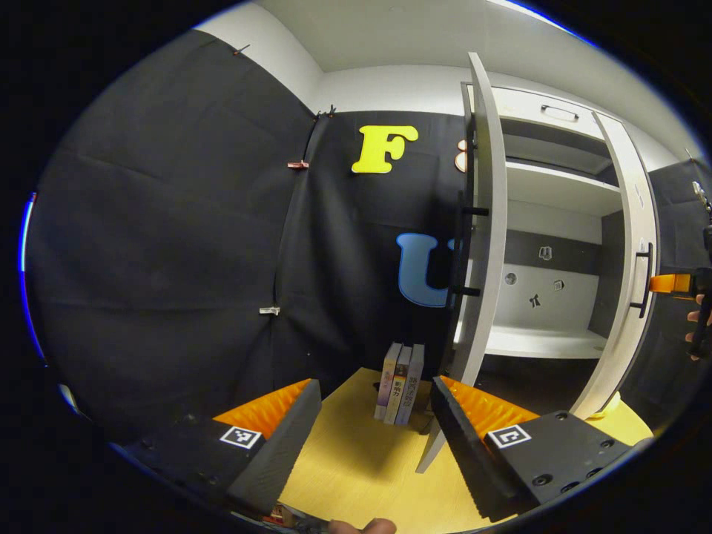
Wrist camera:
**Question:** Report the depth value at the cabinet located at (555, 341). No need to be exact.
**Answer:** Around 42 cm

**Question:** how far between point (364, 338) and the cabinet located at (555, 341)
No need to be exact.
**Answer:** Around 74 cm

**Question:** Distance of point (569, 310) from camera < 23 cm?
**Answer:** No

